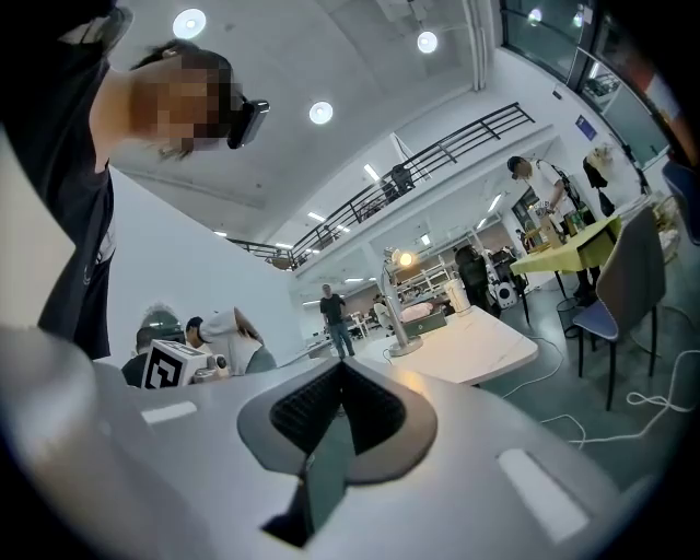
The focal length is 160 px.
Tell me how far into the scene the table at pixel 476,348 sits, measured from the camera. Report lengths in feet. Reply in plain English.
Its depth is about 1 foot.
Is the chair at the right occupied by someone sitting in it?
No, the chair at the right is empty.
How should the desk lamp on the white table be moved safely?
Hold its stand, avoiding the hot bulb.
Estimate the true distance between the table at pixel 476,348 and the surface at 442,141. Report lengths in feet. Reply in plain English.
They're about 15 feet apart.
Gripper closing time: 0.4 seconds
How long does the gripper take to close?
The gripper takes 0.4 seconds to close.
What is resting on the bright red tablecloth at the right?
The tablecloth is yellow-green, not red.
